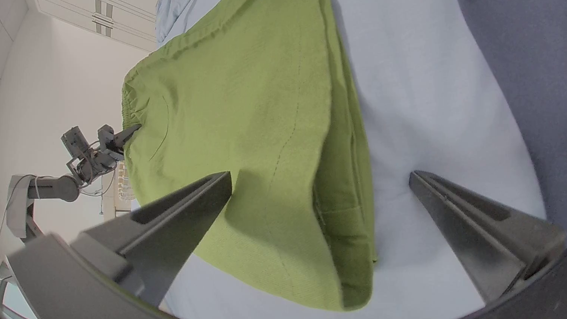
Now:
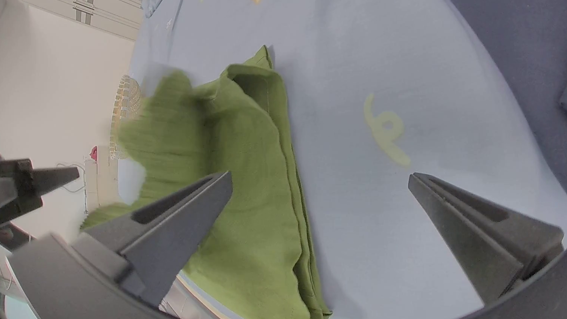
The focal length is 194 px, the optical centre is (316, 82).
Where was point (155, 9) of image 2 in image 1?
[166, 35]
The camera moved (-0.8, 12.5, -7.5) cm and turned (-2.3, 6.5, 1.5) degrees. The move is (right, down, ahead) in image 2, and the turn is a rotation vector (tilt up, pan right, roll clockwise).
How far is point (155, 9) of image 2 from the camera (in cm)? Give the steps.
Match in image 1: (166, 35)
Lens distortion: too large to triangulate
Estimated depth ≈ 73.8 cm
